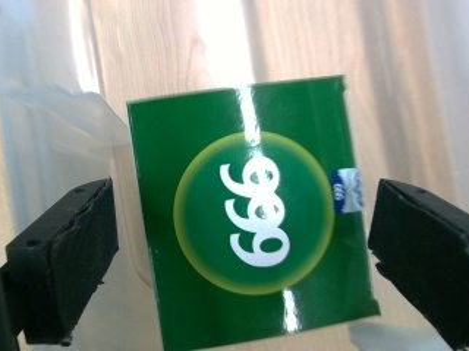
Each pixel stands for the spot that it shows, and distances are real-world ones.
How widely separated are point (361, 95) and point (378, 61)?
0.026m

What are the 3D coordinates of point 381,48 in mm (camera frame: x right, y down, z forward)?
(97, -83, 215)

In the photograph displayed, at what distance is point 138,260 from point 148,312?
3.1 cm

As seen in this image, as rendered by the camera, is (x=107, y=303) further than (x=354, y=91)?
No

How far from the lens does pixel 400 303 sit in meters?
0.205

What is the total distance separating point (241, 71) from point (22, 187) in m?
0.145

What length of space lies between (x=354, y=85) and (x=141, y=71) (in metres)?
0.134

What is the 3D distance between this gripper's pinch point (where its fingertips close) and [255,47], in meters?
0.124

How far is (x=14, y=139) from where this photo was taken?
6.73 inches

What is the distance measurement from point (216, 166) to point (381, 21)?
0.192 m

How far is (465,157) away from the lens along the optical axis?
0.729ft

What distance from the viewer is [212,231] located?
86 millimetres

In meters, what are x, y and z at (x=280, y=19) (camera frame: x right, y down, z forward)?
(0.029, -0.099, 0.204)

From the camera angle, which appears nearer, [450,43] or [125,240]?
[125,240]

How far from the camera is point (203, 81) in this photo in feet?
0.631

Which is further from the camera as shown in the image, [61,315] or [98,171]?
[98,171]

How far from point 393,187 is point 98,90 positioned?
16.3cm

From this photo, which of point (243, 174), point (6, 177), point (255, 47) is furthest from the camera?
point (255, 47)

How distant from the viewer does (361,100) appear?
21.0cm

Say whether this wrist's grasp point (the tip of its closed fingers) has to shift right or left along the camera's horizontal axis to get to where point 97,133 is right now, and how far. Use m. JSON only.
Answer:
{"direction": "left", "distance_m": 0.082}

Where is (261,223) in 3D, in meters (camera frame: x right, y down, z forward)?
(0.007, 0.013, 0.088)

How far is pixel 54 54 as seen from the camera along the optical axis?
17.8 cm

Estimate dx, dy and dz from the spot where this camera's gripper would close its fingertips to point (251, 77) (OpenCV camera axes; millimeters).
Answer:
(8, -68, 86)

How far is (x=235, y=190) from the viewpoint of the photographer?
87 mm

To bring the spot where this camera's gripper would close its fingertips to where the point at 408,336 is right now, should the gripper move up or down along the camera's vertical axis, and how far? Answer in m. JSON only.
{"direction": "down", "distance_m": 0.094}

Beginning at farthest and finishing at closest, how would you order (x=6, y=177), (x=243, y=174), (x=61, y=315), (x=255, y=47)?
(x=255, y=47)
(x=6, y=177)
(x=243, y=174)
(x=61, y=315)

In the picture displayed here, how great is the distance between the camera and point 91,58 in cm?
18.3
